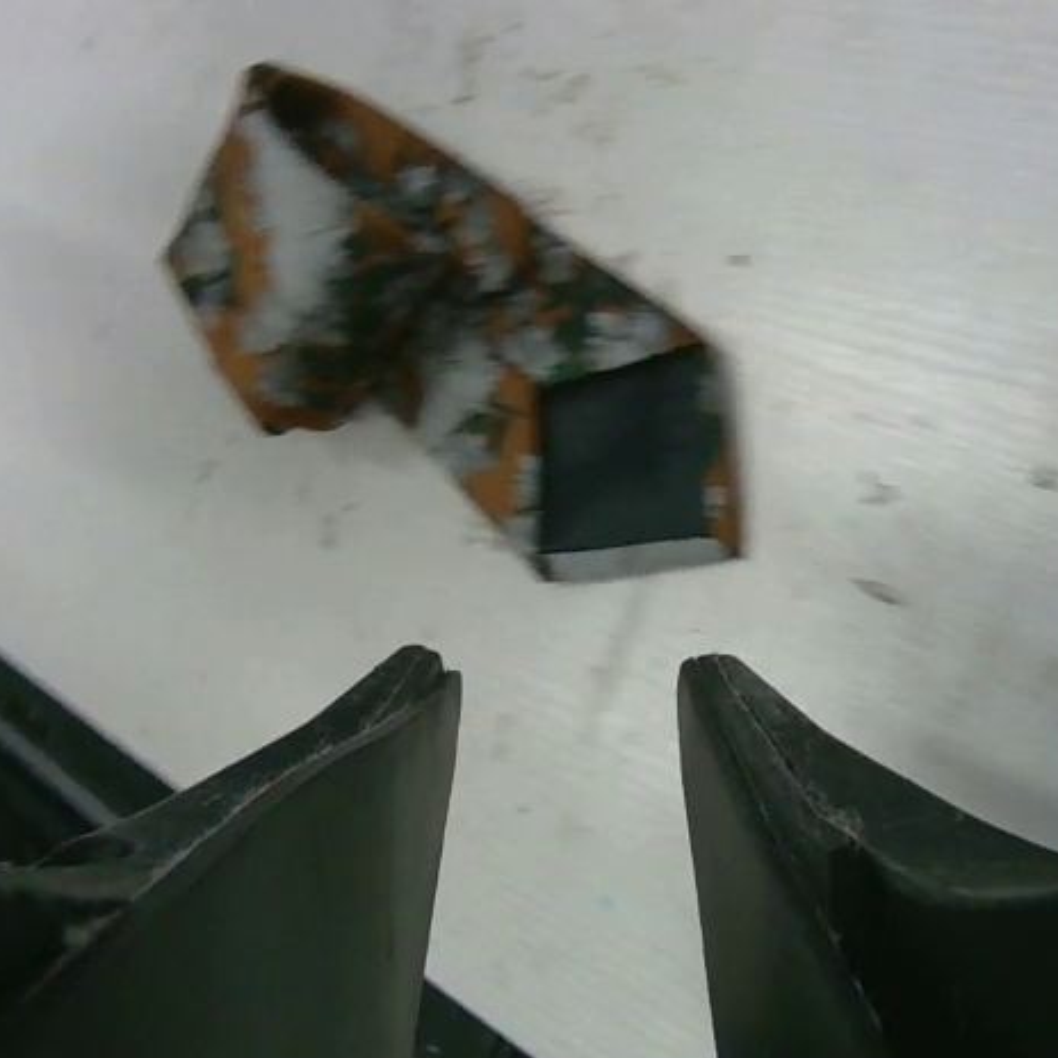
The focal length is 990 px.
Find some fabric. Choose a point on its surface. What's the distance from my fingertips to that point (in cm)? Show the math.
Where the fingertips would meet: at (563, 667), depth: about 14.9 cm
Fabric: at (379, 283), depth: about 25.6 cm
Forward = object depth - fingertip depth = 25.6 - 14.9 = 10.7 cm
Right of the fingertips: about -5.0 cm
Down from the fingertips: about -8.6 cm
Straight-line distance = sqrt(forward^2 + right^2 + down^2) = sqrt(10.7^2 + (-5.0)^2 + (-8.6)^2) = 14.6 cm
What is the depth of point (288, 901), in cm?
6.8
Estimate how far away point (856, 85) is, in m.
0.24
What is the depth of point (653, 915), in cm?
25.9
